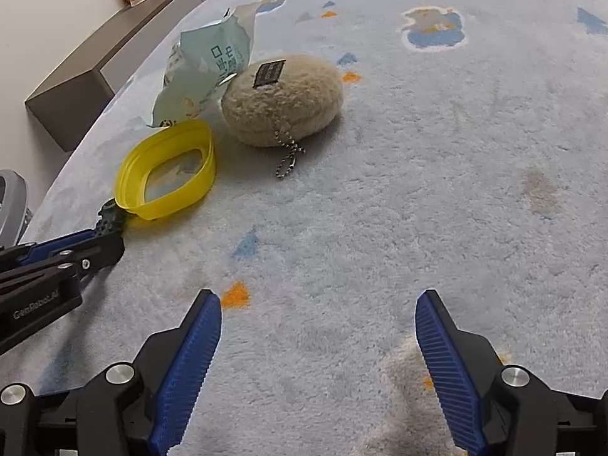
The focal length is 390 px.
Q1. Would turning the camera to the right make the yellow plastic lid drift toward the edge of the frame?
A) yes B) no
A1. A

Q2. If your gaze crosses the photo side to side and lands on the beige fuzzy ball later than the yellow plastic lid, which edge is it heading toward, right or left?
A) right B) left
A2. A

